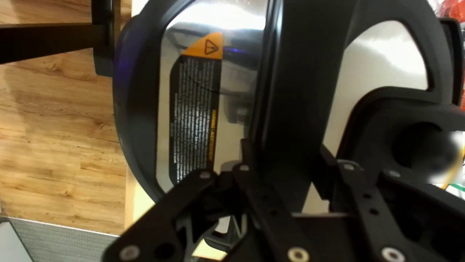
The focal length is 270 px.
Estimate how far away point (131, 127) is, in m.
0.203
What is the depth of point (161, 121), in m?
0.195
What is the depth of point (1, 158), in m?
1.473
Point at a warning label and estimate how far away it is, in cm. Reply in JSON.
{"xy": [196, 70], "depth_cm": 17.5}
